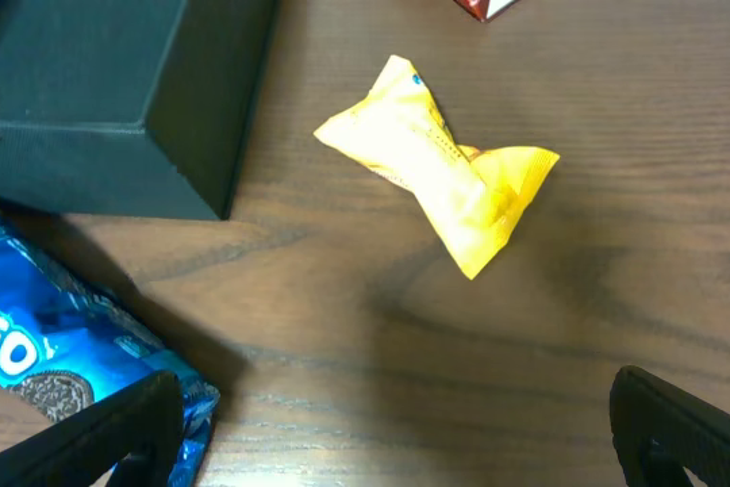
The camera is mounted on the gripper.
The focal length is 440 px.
In pixel coordinates with the origin at the top-left and y increasing downward, which has the smaller y value: the yellow wrapper at (x=472, y=187) or the blue Oreo packet at (x=46, y=326)? Answer: the yellow wrapper
Hand placement for shoving the blue Oreo packet at (x=46, y=326) toward the gripper: right or left side of it, from the camera's view? Answer: left
Would a block dropped immediately to the image-right of the blue Oreo packet at (x=46, y=326) crowd the space between the blue Oreo packet at (x=46, y=326) and the yellow wrapper at (x=472, y=187)? Answer: yes
